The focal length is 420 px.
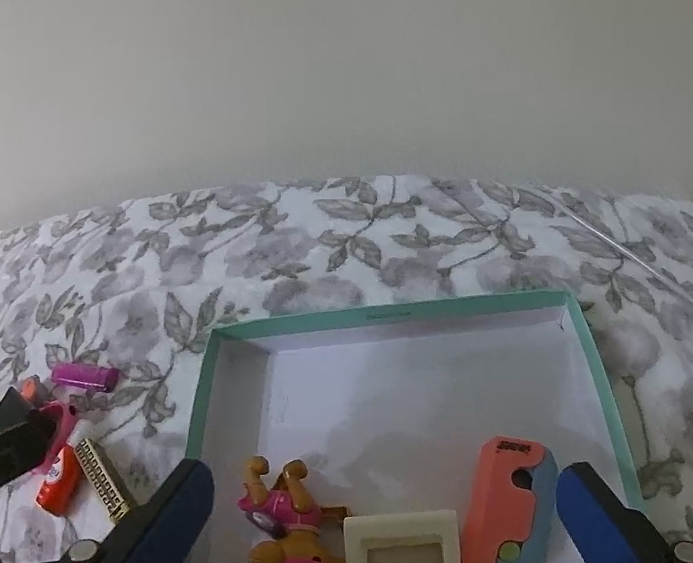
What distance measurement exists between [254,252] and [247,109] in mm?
161

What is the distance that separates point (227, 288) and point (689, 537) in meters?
0.36

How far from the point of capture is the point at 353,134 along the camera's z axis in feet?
1.28

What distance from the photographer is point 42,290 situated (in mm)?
393

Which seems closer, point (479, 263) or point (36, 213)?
point (479, 263)

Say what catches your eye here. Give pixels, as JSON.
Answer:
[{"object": "shallow teal-rimmed box", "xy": [597, 352]}]

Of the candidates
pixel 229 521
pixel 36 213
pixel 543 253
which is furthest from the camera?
pixel 36 213

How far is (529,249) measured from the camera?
299mm

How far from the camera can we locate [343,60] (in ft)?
1.12

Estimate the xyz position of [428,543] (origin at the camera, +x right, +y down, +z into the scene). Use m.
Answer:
(0.035, 0.113, 0.153)

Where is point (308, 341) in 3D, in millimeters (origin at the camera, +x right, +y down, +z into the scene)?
(-24, 38, 264)

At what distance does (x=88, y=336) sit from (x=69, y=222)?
266 mm

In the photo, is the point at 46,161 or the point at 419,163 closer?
the point at 419,163

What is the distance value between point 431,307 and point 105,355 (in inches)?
10.32

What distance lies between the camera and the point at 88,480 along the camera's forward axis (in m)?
0.23

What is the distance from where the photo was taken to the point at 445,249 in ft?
1.02

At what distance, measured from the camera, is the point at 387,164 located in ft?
1.32

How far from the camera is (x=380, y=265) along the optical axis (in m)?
0.31
